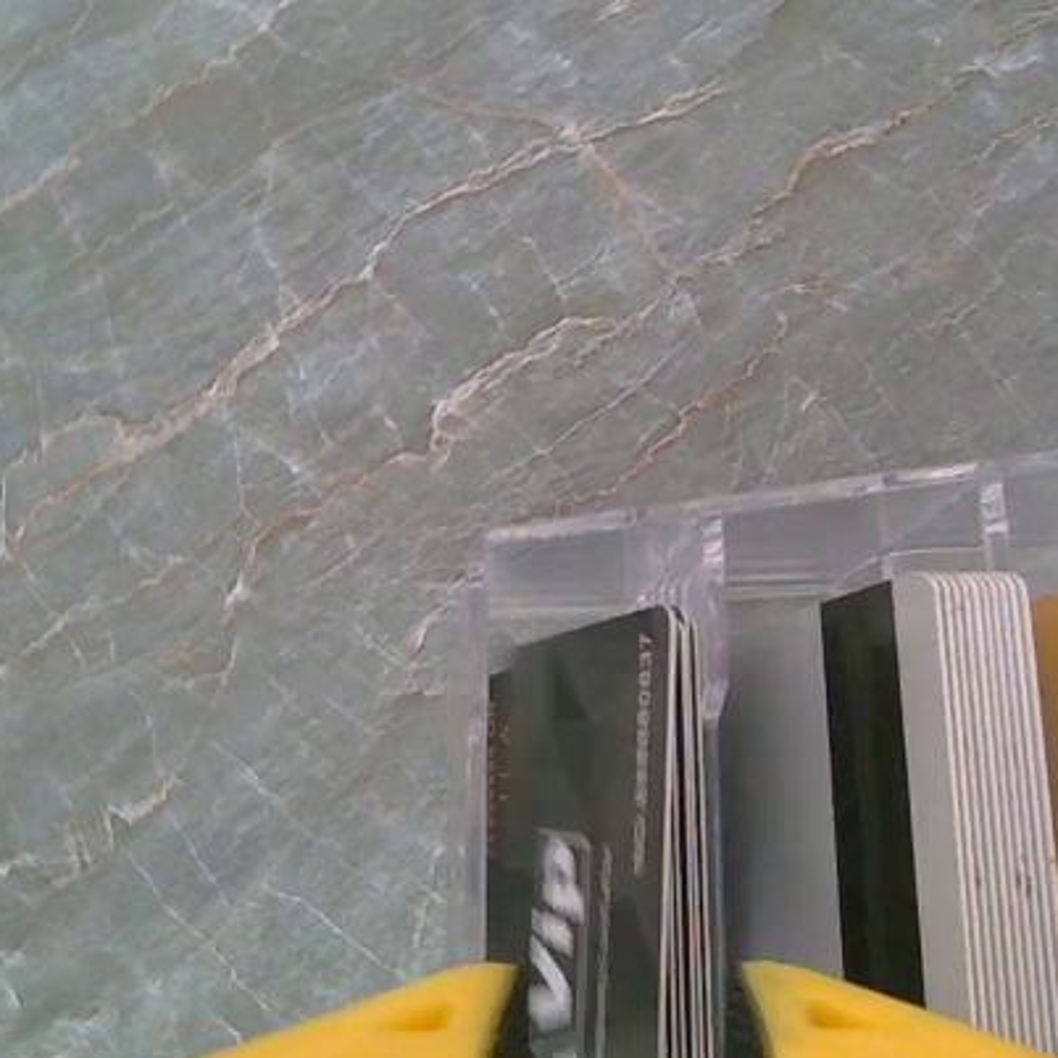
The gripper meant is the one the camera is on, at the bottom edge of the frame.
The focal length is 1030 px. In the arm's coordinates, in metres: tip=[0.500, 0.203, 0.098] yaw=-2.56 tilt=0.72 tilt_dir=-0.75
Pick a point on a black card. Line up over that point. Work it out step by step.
Black card: pixel (590, 869)
Spot straight below the gripper: (677, 980)
Offset right in the picture: about -0.013 m
Offset up in the picture: about 0.012 m
Picture right, in the arm's axes = (cos(yaw), sin(yaw)) = (cos(-2.56), sin(-2.56)) = (-0.836, -0.549)
Picture up, in the arm's axes = (-sin(yaw), cos(yaw)) = (0.549, -0.836)
Move = offset right * picture right + offset up * picture up = -0.013 * (-0.836, -0.549) + 0.012 * (0.549, -0.836) = (0.017, -0.003) m
Target = tip + move = (0.500, 0.203) + (0.017, -0.003) = (0.517, 0.200) m
Length of the move = sqrt(0.017^2 + (-0.003)^2) = 0.017 m
Lined up before moving (within 0.02 m)? 0.017 < 0.02, so yes
